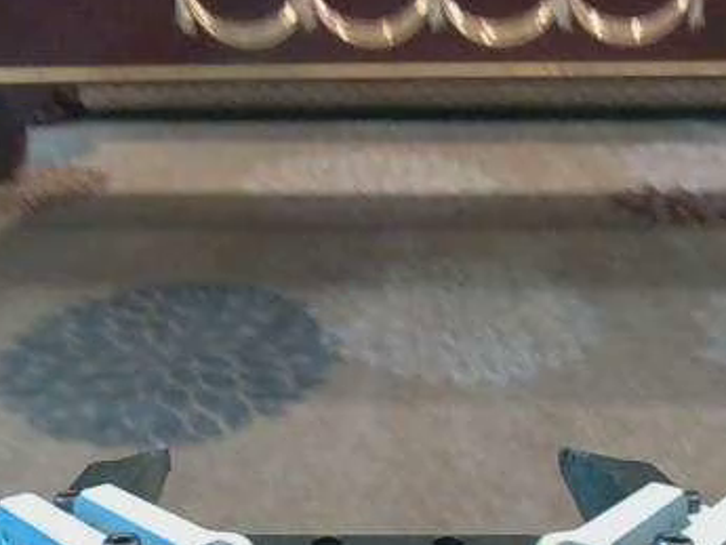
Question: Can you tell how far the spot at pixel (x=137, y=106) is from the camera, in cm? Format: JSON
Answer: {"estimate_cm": 195.6}

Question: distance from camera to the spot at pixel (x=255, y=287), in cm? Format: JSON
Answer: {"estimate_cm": 108.0}

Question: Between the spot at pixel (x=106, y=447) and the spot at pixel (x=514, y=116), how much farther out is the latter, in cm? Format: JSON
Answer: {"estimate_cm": 124.5}

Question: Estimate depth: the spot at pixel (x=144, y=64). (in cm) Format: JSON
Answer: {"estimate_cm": 74.3}

